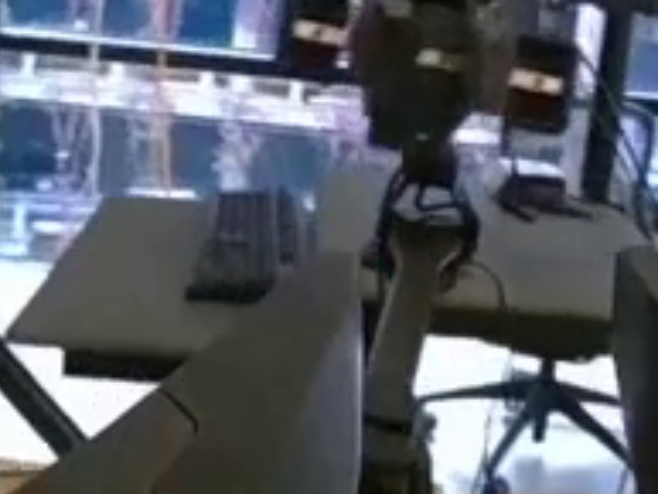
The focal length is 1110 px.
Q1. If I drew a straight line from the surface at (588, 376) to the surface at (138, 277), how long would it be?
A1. 1.89 meters

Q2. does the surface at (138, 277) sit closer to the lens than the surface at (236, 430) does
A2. no

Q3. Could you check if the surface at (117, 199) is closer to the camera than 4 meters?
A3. yes

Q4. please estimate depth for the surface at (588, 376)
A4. 3.04 meters

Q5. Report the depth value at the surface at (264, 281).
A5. 1.39 meters

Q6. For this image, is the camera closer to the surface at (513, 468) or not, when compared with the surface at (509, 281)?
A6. no

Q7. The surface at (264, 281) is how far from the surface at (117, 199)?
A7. 0.49 meters

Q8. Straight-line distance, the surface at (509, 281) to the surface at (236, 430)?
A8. 1.26 meters

